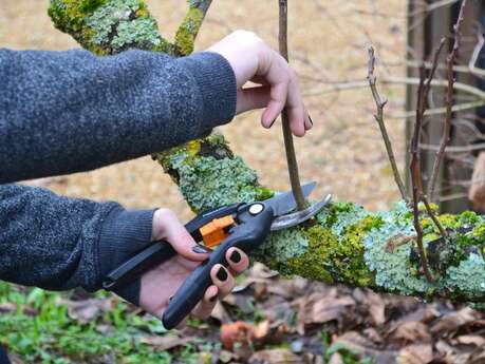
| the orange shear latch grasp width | 18 mm |
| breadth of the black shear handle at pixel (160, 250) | 18 mm |
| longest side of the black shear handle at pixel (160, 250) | 137 mm |
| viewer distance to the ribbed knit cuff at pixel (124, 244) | 1071 mm |
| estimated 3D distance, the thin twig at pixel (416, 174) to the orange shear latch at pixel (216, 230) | 180 mm |
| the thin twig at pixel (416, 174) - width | 5 mm |
